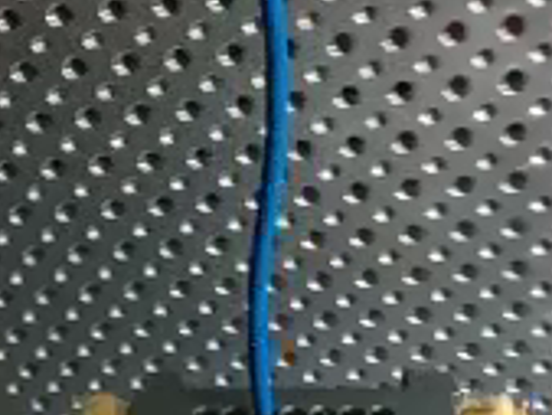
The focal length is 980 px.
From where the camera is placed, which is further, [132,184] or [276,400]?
[132,184]

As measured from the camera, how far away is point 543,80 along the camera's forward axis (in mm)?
357

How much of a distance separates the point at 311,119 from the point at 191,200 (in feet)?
0.199

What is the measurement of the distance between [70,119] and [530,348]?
0.692 ft

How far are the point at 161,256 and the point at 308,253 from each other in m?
0.062

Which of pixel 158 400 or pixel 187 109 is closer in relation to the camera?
pixel 158 400

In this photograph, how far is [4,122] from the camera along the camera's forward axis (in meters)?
0.387

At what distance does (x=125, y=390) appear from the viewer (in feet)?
1.467

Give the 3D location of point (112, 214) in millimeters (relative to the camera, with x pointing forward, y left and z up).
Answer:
(405, 67, -3)

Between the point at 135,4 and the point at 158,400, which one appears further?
the point at 135,4

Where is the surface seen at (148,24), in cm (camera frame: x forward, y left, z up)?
(36.3, 4.6, 6.6)

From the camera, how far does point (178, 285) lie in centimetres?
41.9

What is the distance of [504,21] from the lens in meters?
0.353

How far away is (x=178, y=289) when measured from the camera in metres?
0.420

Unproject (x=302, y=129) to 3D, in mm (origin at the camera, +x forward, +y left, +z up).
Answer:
(376, -10, 30)

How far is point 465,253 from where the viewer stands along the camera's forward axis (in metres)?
0.394

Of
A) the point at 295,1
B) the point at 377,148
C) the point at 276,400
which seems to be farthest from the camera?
the point at 377,148

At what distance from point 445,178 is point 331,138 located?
0.153 feet

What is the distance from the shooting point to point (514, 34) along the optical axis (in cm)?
35.3

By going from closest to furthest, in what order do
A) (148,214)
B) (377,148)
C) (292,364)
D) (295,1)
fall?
(295,1), (377,148), (148,214), (292,364)

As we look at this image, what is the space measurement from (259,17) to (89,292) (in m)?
0.145

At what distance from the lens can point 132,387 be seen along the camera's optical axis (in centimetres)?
44.5

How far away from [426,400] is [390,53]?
0.828ft
